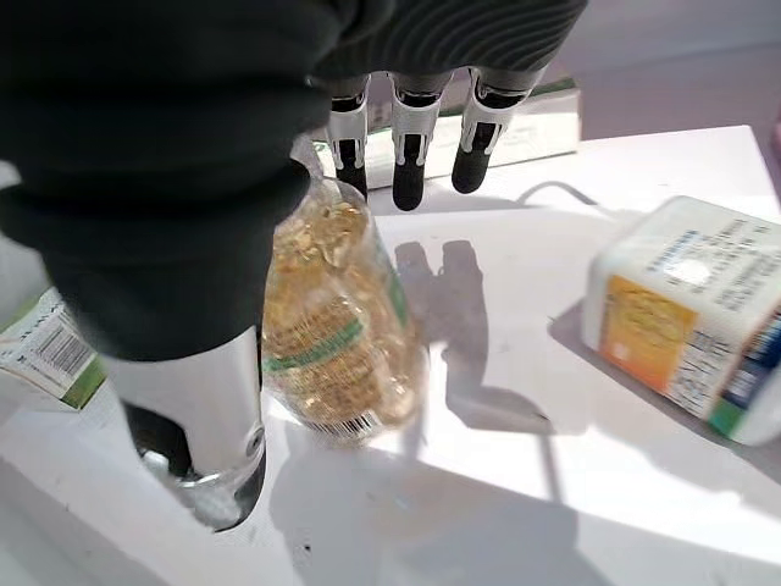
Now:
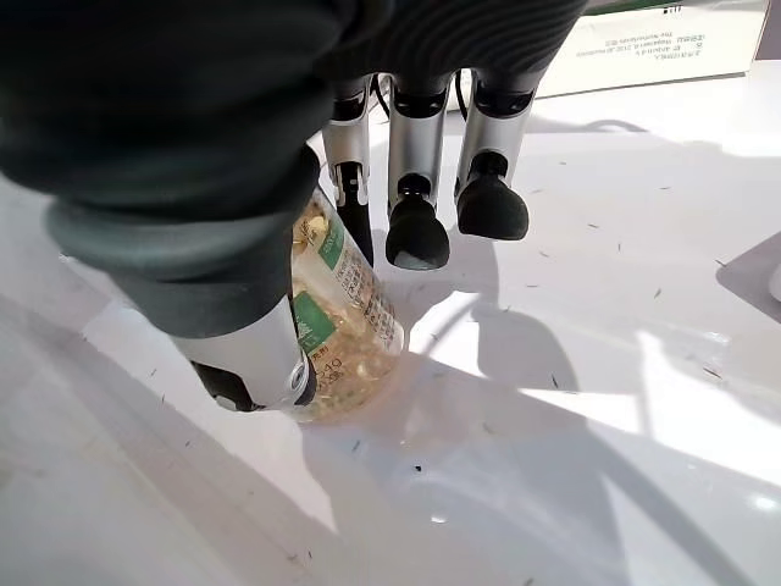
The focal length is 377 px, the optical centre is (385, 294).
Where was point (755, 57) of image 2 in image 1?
[581, 139]
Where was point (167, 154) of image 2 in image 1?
on the gripper
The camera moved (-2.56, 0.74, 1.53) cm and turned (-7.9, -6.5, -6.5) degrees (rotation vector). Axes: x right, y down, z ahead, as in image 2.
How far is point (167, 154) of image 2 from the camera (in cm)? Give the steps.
Match in image 1: it moves with the camera, so can't triangulate
Depth by eye ≈ 4.2 cm
